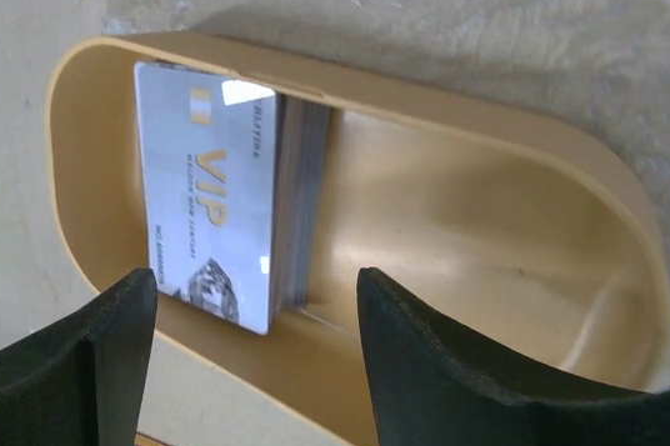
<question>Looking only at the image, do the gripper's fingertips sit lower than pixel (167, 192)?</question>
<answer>Yes.</answer>
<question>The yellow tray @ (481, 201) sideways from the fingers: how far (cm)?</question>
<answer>Probably 6.5 cm right.</answer>
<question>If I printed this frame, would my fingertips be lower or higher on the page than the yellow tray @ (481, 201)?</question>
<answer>The fingertips are lower in the frame.</answer>
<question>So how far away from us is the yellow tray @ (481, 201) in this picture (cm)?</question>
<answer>Estimated at 15.5 cm.</answer>
